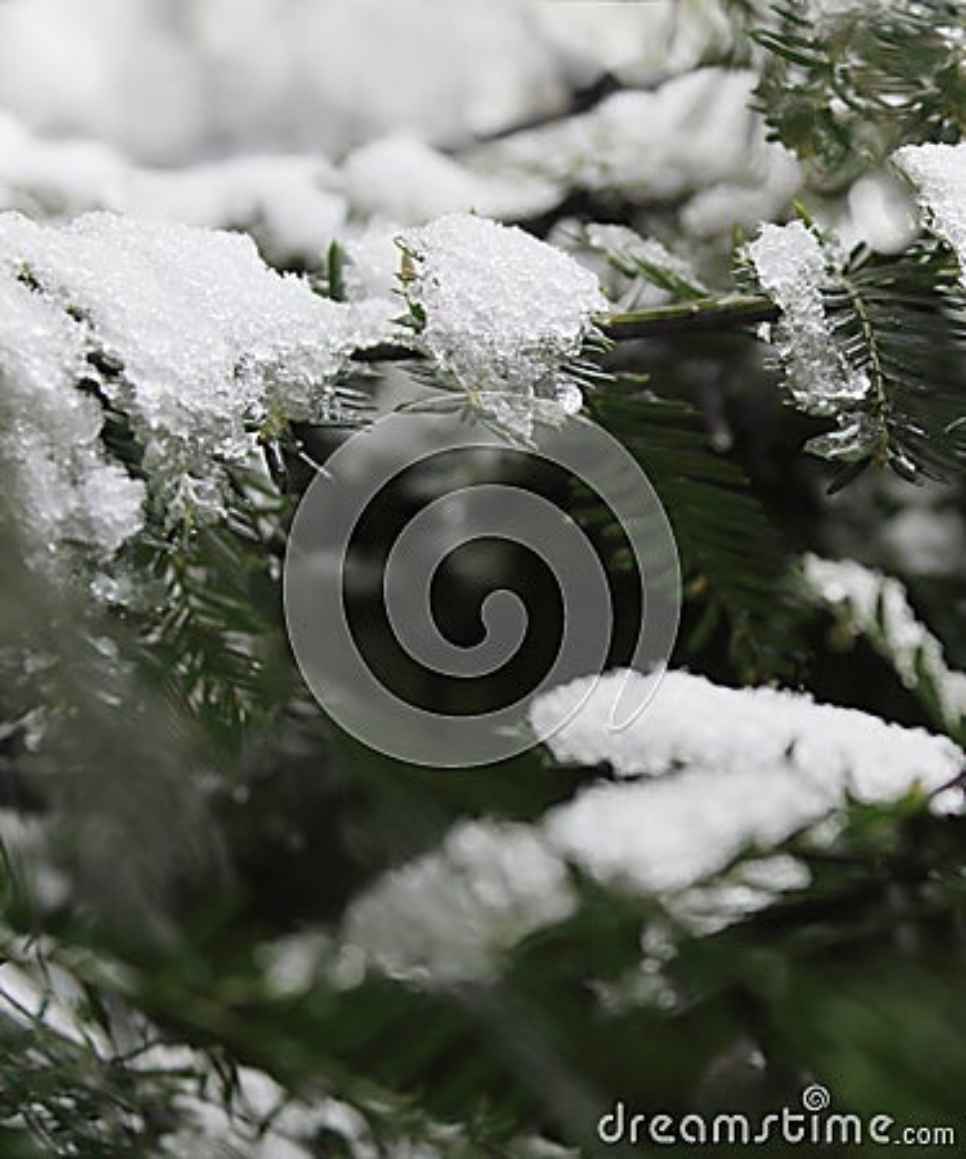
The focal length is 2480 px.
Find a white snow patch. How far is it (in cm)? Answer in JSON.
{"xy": [498, 302], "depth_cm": 63.4}
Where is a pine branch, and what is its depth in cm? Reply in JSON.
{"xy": [637, 325], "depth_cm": 66.1}
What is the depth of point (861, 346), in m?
0.643
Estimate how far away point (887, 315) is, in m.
0.655
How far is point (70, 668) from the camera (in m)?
0.696
